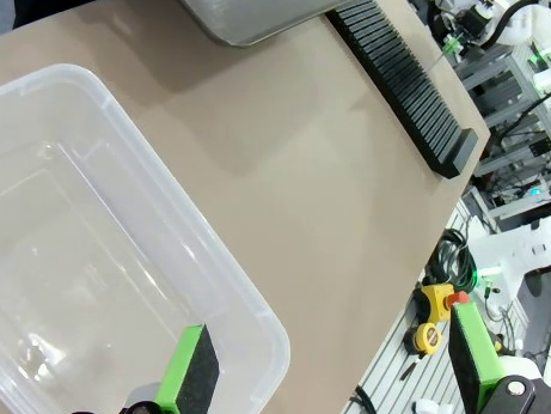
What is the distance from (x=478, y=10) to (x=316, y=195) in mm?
599

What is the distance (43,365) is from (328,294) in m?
0.356

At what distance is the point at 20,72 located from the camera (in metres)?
0.393

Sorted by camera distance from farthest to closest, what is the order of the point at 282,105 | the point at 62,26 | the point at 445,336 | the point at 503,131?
the point at 503,131 → the point at 445,336 → the point at 282,105 → the point at 62,26

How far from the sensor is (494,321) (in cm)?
102.0

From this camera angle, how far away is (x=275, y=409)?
0.453m

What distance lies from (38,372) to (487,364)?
14.28 inches

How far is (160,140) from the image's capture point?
0.477m

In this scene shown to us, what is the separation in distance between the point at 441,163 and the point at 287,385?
53.2 cm

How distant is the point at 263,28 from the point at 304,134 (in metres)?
0.175

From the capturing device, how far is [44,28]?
422 mm

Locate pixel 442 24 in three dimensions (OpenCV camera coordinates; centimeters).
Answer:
(36.7, -40.2, 84.9)

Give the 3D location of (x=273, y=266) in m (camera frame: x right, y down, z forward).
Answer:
(-0.003, 0.071, 0.516)

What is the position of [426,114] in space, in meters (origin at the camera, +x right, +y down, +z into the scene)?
(0.304, -0.187, 0.828)

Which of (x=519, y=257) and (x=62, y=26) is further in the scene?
(x=519, y=257)

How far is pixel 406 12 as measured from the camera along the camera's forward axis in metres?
0.988

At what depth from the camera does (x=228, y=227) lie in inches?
19.53

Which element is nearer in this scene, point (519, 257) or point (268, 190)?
point (268, 190)

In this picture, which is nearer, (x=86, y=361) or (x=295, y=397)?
(x=86, y=361)

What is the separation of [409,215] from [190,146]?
402mm

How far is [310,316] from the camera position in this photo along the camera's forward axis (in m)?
0.526

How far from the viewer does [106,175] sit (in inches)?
15.51

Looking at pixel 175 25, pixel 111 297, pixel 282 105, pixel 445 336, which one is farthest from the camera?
pixel 445 336
